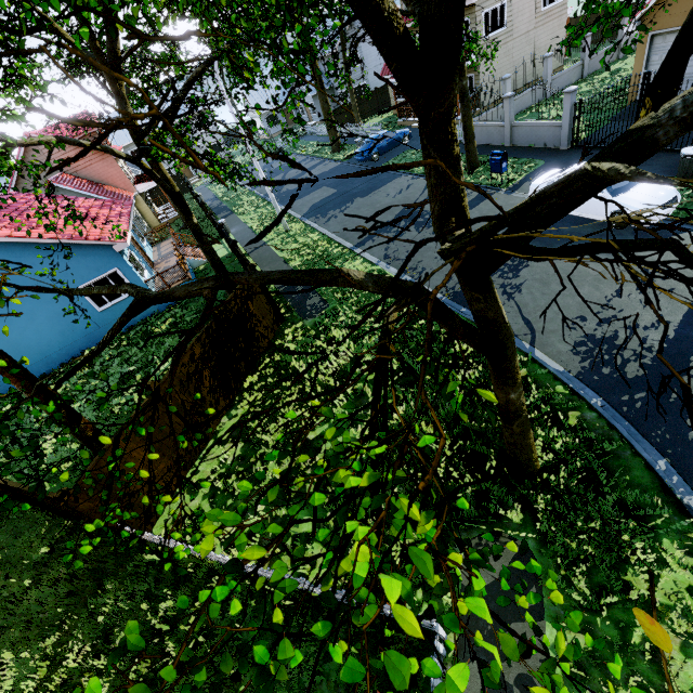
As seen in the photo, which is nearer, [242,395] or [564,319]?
[564,319]

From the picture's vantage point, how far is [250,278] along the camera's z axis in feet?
13.7

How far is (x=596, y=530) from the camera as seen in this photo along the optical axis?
597cm

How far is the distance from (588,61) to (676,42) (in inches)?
1171

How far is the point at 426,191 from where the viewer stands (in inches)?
743

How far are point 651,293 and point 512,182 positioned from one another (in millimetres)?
9521

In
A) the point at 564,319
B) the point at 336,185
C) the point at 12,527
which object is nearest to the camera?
the point at 564,319

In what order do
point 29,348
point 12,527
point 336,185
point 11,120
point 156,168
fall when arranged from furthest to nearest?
point 336,185, point 29,348, point 156,168, point 12,527, point 11,120

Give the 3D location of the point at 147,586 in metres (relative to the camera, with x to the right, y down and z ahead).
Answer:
(-4.32, 5.22, 7.54)

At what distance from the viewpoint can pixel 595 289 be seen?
9875 millimetres

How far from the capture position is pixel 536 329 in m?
9.53

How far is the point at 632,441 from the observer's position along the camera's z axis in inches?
265

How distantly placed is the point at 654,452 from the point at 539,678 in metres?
6.33

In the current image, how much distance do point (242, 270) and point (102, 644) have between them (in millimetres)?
15642

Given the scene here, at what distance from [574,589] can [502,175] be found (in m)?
17.3

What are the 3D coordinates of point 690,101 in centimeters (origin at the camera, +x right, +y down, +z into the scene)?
(215, -153, 217)

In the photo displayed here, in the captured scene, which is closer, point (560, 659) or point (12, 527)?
point (560, 659)

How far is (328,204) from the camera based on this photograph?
22500mm

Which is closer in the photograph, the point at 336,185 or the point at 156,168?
the point at 156,168

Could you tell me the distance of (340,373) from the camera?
10594 mm

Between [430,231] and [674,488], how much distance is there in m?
12.3

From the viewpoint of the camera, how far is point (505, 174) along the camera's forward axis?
16.9 metres

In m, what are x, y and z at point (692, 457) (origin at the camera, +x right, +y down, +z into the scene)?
(6.26, 2.01, 6.27)
